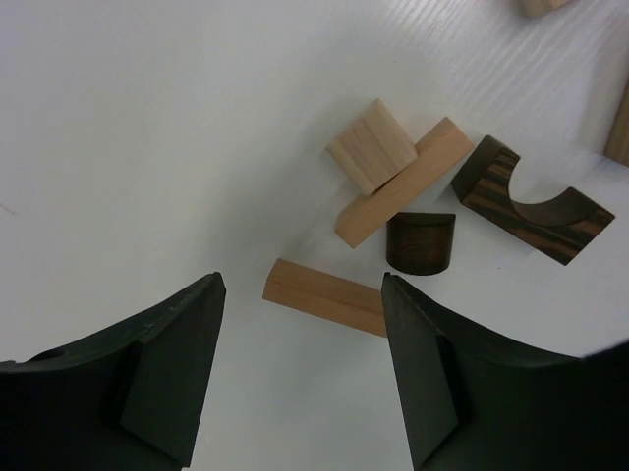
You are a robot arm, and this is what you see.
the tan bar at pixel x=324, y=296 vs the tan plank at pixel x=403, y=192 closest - the tan plank
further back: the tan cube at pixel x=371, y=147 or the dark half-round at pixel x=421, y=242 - the dark half-round
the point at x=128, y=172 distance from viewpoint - 8.7 inches
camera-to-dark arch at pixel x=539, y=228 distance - 6.7 inches
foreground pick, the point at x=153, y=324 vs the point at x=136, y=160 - the point at x=153, y=324
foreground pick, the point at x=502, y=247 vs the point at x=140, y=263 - the point at x=502, y=247
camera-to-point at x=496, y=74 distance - 6.8 inches
